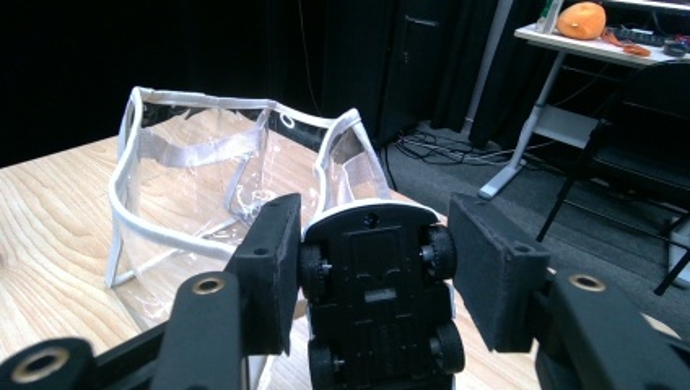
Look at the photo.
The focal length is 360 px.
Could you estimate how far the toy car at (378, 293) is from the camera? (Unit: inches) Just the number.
4
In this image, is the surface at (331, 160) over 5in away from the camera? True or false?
True.
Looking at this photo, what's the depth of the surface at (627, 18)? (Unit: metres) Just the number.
1.41
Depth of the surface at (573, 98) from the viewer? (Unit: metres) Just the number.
1.70
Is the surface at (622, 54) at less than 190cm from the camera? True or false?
True.
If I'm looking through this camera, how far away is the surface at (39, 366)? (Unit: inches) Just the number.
2
